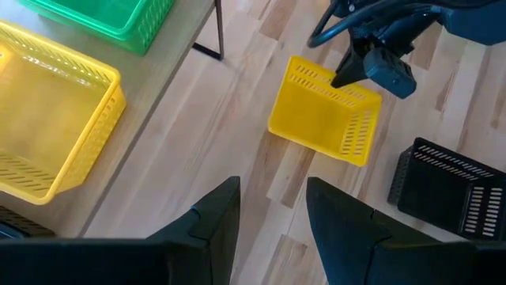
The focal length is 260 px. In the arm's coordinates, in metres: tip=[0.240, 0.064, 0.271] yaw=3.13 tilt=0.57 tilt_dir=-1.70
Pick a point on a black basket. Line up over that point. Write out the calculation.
Black basket: at (18, 228)
Spot straight below the gripper: (248, 197)
Offset right in the picture ≈ -0.177 m
Offset up in the picture ≈ -0.025 m
Picture right, in the arm's axes = (cos(yaw), sin(yaw)) = (cos(3.13), sin(3.13)) = (-1.000, 0.012)
Picture up, in the arm's axes = (-sin(yaw), cos(yaw)) = (-0.012, -1.000)
Move = offset right * picture right + offset up * picture up = -0.177 * (-1.000, 0.012) + (-0.025) * (-0.012, -1.000) = (0.177, 0.023) m
Goal = tip + move = (0.240, 0.064) + (0.177, 0.023) = (0.417, 0.087) m
Distance to move = sqrt(0.177^2 + 0.023^2) = 0.178 m
Already lined up (within 0.02 m)? 0.178 >= 0.02, so no
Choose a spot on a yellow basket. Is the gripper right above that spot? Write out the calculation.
Yellow basket: at (324, 115)
Spot straight below the gripper: (248, 197)
Offset right in the picture ≈ 0.124 m
Offset up in the picture ≈ 0.129 m
Picture right, in the arm's axes = (cos(yaw), sin(yaw)) = (cos(3.13), sin(3.13)) = (-1.000, 0.012)
Picture up, in the arm's axes = (-sin(yaw), cos(yaw)) = (-0.012, -1.000)
Move = offset right * picture right + offset up * picture up = 0.124 * (-1.000, 0.012) + 0.129 * (-0.012, -1.000) = (-0.126, -0.128) m
Goal = tip + move = (0.240, 0.064) + (-0.126, -0.128) = (0.114, -0.064) m
Distance to move = sqrt((-0.126)^2 + (-0.128)^2) = 0.180 m
Lined up (within 0.02 m)? 0.180 >= 0.02, so no
